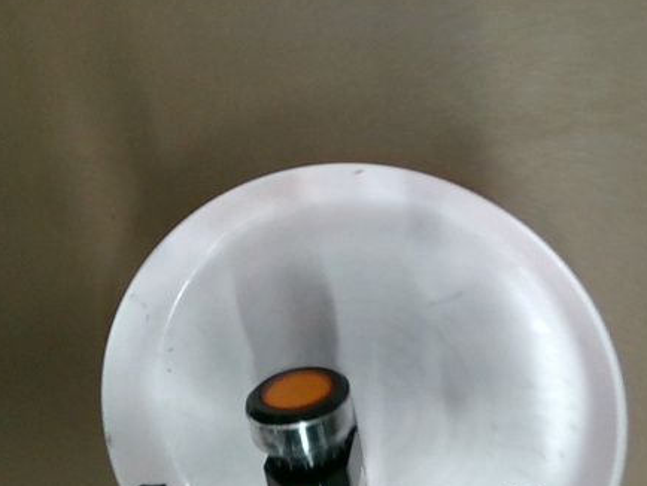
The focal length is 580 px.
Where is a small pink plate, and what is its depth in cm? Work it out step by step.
Position in the image: (476, 358)
Edge pixels: (102, 406), (625, 406)
Size in pixels = 625 - 102 = 523 px
Actual size ≈ 18.7 cm
Distance = focal length · actual size / size in pixels = 580 · 18.7 / 523 = 20.7 cm
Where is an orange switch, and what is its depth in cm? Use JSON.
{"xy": [307, 471], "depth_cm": 19.2}
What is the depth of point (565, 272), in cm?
18.3
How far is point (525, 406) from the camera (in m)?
0.213
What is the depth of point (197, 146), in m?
0.207
